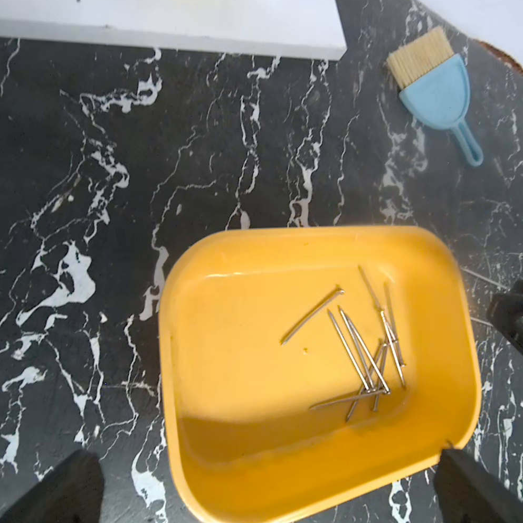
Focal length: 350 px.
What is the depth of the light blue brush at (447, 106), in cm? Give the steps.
Real size ~ 15.7 cm
Edges: (410, 42), (481, 163)
Size in pixels = sqrt((481 - 410)**2 + (163 - 42)**2) = 140 px
Depth = focal length * real size / size in pixels = 350 * 15.7 / 140 = 39.2 cm
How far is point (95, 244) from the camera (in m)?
0.246
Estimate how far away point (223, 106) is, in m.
0.304
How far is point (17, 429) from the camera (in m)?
0.212
